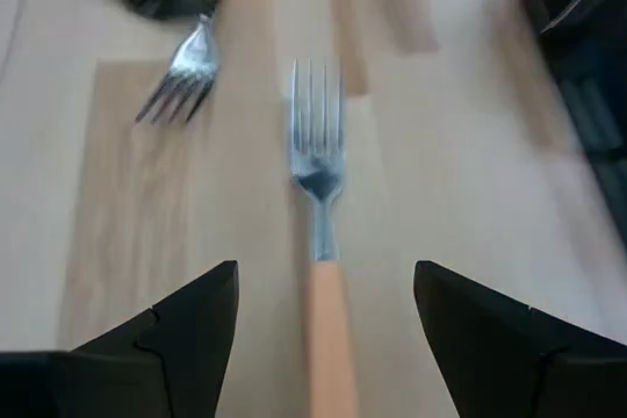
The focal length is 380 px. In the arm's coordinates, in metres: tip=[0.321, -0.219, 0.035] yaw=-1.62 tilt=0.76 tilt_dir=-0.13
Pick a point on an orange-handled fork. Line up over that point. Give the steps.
Orange-handled fork: pixel (321, 250)
Going straight down, the gripper lands at: (313, 300)
Error right in the picture ≈ 0.004 m
Error up in the picture ≈ 0.021 m
Picture right, in the arm's axes = (cos(yaw), sin(yaw)) = (cos(-1.62), sin(-1.62)) = (-0.049, -0.999)
Picture up, in the arm's axes = (-sin(yaw), cos(yaw)) = (0.999, -0.049)
Move = error right × picture right + error up × picture up = 0.004 × (-0.049, -0.999) + 0.021 × (0.999, -0.049) = (0.021, -0.005) m
Goal = tip + move = (0.321, -0.219) + (0.021, -0.005) = (0.342, -0.224) m
Distance to move = √(0.021² + (-0.005)²) = 0.022 m
Lined up to begin with (within 0.02 m)? 0.022 ≥ 0.02, so no
